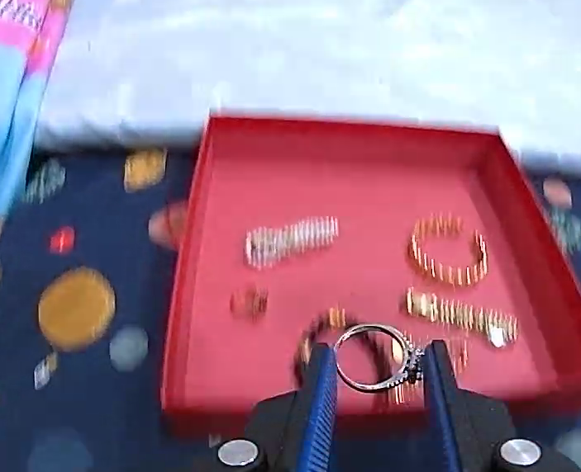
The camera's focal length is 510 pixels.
**Question:** I'd like the distance from the camera to the pale blue pillow at pixel (x=361, y=17). (in millimeters)
**Answer:** 575

**Question:** So how far is the pale blue pillow at pixel (x=361, y=17) from the shallow red tray at pixel (x=204, y=266)? (in millimeters)
**Answer:** 395

**Question:** Length of the straight line joining pixel (x=250, y=287) and pixel (x=326, y=9)? (in millimeters)
**Answer:** 406

**Question:** Can you tell if pixel (x=43, y=284) is closer to the camera than pixel (x=537, y=53)? Write 1 for yes and 0 for no.
**Answer:** 1

**Question:** What is the depth value of the shallow red tray at pixel (x=204, y=266)? (in millimeters)
**Answer:** 340

**Question:** How far apart are pixel (x=236, y=315) and pixel (x=537, y=53) in real space, point to point? (in millimeters)
**Answer:** 524

**Question:** Tell me if pixel (x=326, y=9) is nearer to the camera than 1000 mm. Write 1 for yes and 0 for no.
**Answer:** 1

**Question:** From where the camera is, is pixel (x=527, y=365) the more distant one compared to pixel (x=369, y=77)? Write 1 for yes and 0 for no.
**Answer:** 0

